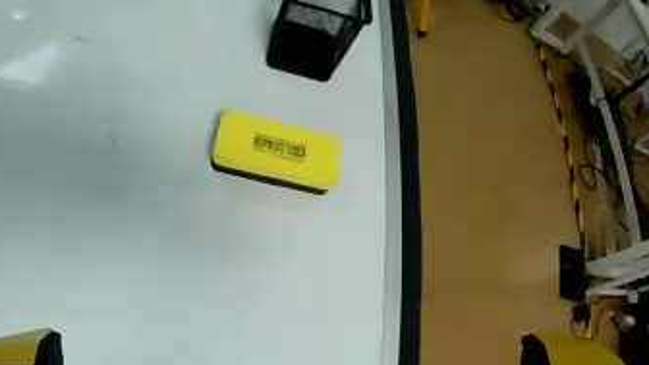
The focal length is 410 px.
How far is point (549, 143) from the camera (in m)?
1.745
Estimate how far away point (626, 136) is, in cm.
194.8
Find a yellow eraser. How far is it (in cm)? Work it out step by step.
Pixel: (253, 145)
Edge pixels: (215, 137), (339, 168)
Apparent size = sqrt((339 - 215)**2 + (168 - 137)**2) = 128 px
Real size ~ 10.9 cm
Depth = focal length * real size / apparent size = 410 * 10.9 / 128 = 34.9 cm
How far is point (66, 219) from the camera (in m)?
0.292
